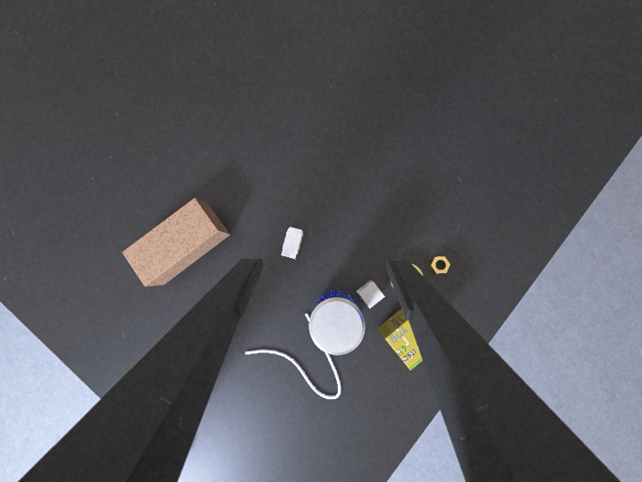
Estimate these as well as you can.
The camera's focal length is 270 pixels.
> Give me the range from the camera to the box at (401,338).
Approx. 14.4 inches.
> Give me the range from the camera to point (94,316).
Approx. 17.9 inches.
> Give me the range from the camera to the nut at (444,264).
Approx. 16.9 inches.
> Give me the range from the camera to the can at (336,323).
Approx. 12.5 inches.
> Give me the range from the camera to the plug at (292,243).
Approx. 17.3 inches.
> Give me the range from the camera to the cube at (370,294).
Approx. 16.1 inches.
